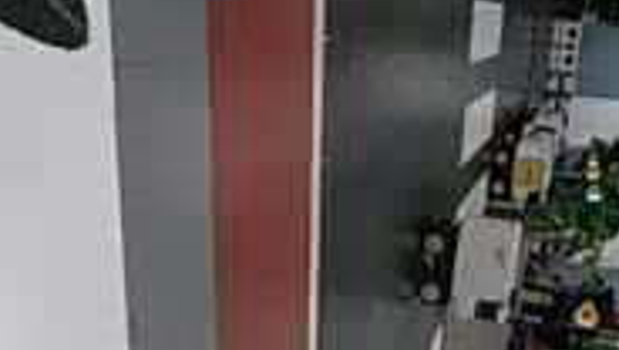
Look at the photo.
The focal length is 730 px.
### Need depth of the surface at (435, 260) from the camera.
5.4 metres.

### How far is the surface at (35, 334) from where the picture was taken?
0.4 metres.

### Which of the surface at (5, 301) or the surface at (297, 166) is the shorter distance from the camera?
The surface at (5, 301).

### What's the z-distance of the surface at (375, 106) from the camera?
3.9 metres.

